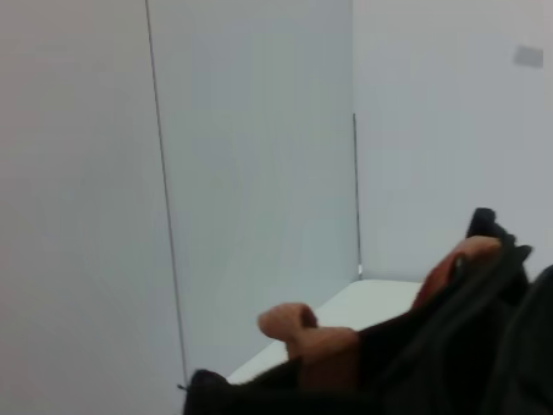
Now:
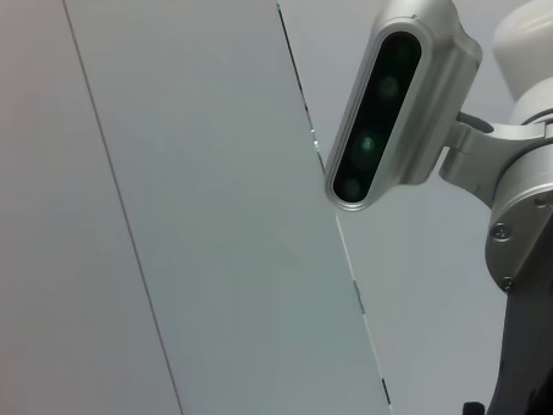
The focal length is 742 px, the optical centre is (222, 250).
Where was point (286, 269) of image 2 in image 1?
[299, 86]
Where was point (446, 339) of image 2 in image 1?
[435, 192]
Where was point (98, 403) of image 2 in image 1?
[96, 166]
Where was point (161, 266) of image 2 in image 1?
[180, 47]
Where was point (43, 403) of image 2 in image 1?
[43, 151]
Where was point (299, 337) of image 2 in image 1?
[296, 158]
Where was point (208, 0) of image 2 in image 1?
out of view
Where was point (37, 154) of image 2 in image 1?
out of view
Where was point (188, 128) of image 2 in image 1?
out of view
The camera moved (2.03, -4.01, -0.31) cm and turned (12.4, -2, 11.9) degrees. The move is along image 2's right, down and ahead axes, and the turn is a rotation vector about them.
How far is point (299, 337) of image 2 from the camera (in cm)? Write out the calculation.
Same point in image 1: (296, 158)
Lens distortion: small
With the camera's turn undone = (296, 158) rotated by (-12.4, 2, -11.9) degrees = (318, 302)
Parallax in y = 302 - 337 = -35 px
Pixels from centre = 302 - 250 = 52 px
Depth = (focal length * move down - pixels from centre * move ahead) / parallax = (742 * (-4.01) - 52 * (-0.31)) / (-35) = (-2975.42 - (-16.12)) / (-35) = -2959.3 / (-35) = 84.6 cm
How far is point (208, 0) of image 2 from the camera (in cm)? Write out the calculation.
Same point in image 1: out of view, so can't triangulate
Depth by eye ~ 83.2 cm
